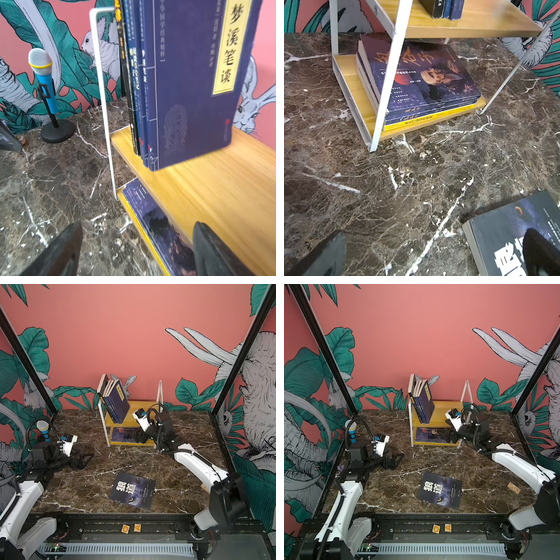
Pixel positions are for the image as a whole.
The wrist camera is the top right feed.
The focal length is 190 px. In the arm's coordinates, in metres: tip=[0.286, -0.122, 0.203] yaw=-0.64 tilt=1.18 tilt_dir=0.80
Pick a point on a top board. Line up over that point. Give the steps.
Top board: at (491, 21)
Going straight down, the gripper lands at: (384, 275)
Error right in the image ≈ 0.082 m
Error up in the image ≈ 0.258 m
Image right, in the arm's axes = (cos(yaw), sin(yaw)) = (cos(-0.64), sin(-0.64)) = (0.802, -0.597)
Image up, in the arm's axes = (-sin(yaw), cos(yaw)) = (0.597, 0.802)
Move = error right · image right + error up · image up = 0.082 · (0.802, -0.597) + 0.258 · (0.597, 0.802) = (0.220, 0.158) m
Goal = tip + move = (0.286, -0.122) + (0.220, 0.158) = (0.506, 0.036) m
Distance to move = √(0.220² + 0.158²) = 0.271 m
Lined up before the move (within 0.02 m)? 0.271 ≥ 0.02, so no
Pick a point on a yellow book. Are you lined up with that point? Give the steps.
Yellow book: at (430, 117)
Going straight down, the gripper lands at: (384, 275)
Error right in the image ≈ 0.046 m
Error up in the image ≈ 0.223 m
Image right, in the arm's axes = (cos(yaw), sin(yaw)) = (cos(-0.64), sin(-0.64)) = (0.802, -0.597)
Image up, in the arm's axes = (-sin(yaw), cos(yaw)) = (0.597, 0.802)
Move = error right · image right + error up · image up = 0.046 · (0.802, -0.597) + 0.223 · (0.597, 0.802) = (0.170, 0.151) m
Goal = tip + move = (0.286, -0.122) + (0.170, 0.151) = (0.456, 0.029) m
Distance to move = √(0.170² + 0.151²) = 0.227 m
Lined up (within 0.02 m)? 0.227 ≥ 0.02, so no
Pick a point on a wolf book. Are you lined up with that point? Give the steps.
Wolf book: at (493, 229)
Going straight down, the gripper lands at: (384, 275)
Error right in the image ≈ 0.160 m
Error up in the image ≈ 0.055 m
Image right, in the arm's axes = (cos(yaw), sin(yaw)) = (cos(-0.64), sin(-0.64)) = (0.802, -0.597)
Image up, in the arm's axes = (-sin(yaw), cos(yaw)) = (0.597, 0.802)
Move = error right · image right + error up · image up = 0.160 · (0.802, -0.597) + 0.055 · (0.597, 0.802) = (0.161, -0.051) m
Goal = tip + move = (0.286, -0.122) + (0.161, -0.051) = (0.447, -0.173) m
Distance to move = √(0.161² + (-0.051)²) = 0.169 m
Lined up (within 0.02 m)? 0.169 ≥ 0.02, so no
